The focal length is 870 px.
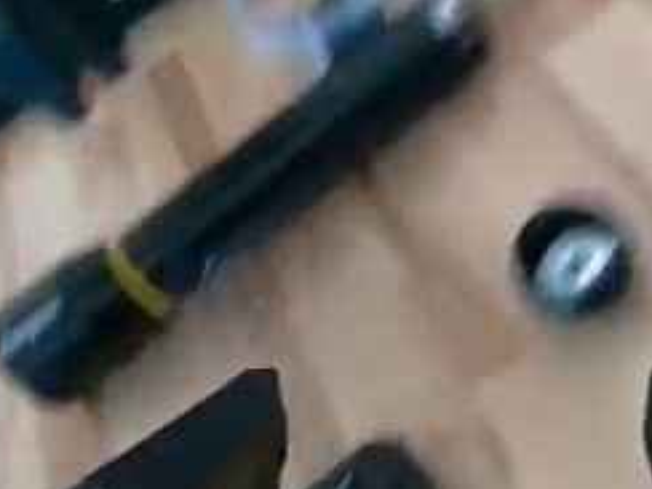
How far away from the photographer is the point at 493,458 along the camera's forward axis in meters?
0.25

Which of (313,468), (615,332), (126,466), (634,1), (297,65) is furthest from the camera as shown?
(297,65)

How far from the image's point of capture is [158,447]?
8.1cm

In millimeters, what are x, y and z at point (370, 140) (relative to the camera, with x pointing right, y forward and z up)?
(18, 342, 41)

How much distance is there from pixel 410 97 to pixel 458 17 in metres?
0.04

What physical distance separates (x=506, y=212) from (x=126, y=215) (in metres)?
0.20

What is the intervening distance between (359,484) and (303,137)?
142mm

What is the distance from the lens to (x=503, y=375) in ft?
0.87

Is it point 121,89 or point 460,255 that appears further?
point 121,89

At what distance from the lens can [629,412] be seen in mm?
237

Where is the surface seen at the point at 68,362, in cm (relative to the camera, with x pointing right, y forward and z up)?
(-9.8, 33.8, -4.5)

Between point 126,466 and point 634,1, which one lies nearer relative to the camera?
point 126,466

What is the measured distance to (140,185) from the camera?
0.43m

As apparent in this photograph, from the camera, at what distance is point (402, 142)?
347 mm

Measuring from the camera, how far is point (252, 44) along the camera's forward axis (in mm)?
443

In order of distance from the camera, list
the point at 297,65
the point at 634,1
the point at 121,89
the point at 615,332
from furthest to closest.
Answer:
1. the point at 121,89
2. the point at 297,65
3. the point at 634,1
4. the point at 615,332

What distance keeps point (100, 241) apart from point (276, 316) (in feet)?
0.42

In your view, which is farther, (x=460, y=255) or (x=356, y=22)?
(x=356, y=22)

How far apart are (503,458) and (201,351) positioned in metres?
0.14

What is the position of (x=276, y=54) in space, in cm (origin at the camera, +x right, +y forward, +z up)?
(-2.3, 42.5, 9.2)

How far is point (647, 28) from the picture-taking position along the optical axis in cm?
31.0

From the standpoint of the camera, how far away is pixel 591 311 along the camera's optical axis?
25.8 centimetres
